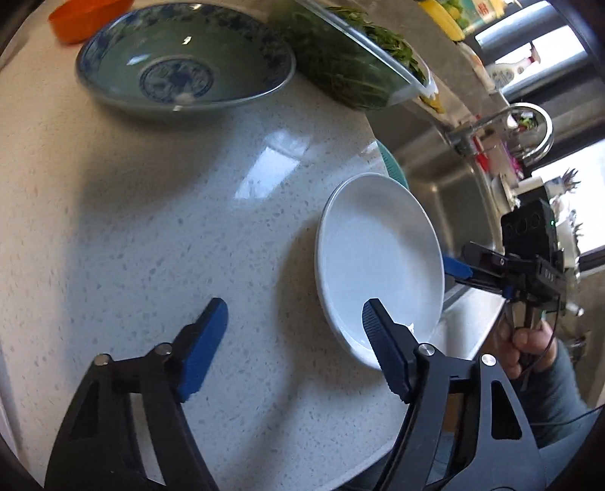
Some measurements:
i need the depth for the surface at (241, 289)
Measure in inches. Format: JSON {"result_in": 5.6}
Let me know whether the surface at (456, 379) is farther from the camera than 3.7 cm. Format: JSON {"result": true}
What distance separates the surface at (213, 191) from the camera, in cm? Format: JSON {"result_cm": 14.6}
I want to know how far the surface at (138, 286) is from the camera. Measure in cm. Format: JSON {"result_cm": 10.9}
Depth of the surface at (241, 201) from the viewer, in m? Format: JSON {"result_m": 0.155}
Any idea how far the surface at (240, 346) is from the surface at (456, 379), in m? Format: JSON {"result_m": 0.119}
